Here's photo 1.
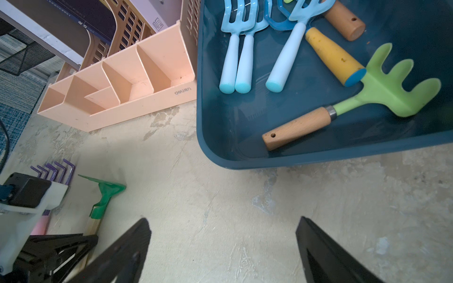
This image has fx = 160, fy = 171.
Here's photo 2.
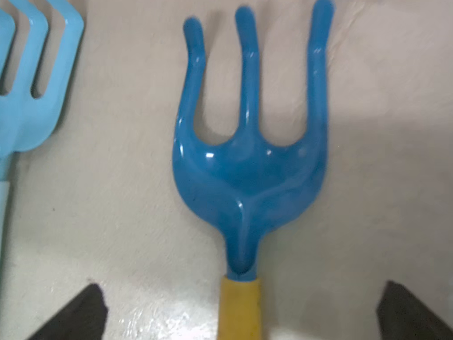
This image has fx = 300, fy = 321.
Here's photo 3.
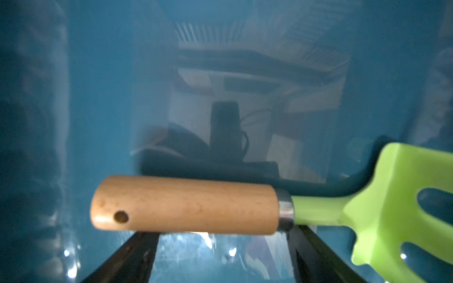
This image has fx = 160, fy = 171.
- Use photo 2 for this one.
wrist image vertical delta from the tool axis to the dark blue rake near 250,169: up: 1.4cm
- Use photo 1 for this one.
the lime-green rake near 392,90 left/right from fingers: right: 18.6cm
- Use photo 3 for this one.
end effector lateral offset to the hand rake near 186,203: left: 1.8cm
